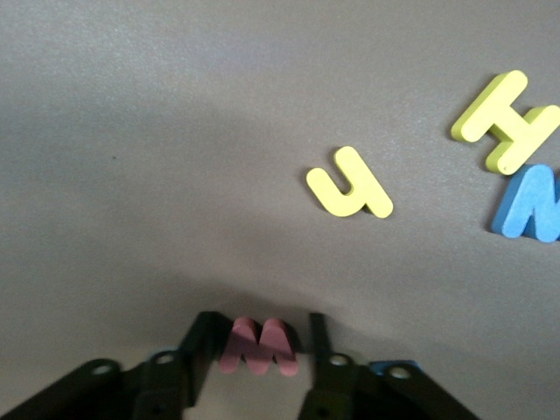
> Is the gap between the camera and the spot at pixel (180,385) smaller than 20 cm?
yes
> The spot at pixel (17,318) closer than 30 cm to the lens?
yes
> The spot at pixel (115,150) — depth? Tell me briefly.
Somewhere near 14.1 cm.
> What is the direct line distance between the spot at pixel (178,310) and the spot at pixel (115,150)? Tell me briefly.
Straight line: 7.4 cm.
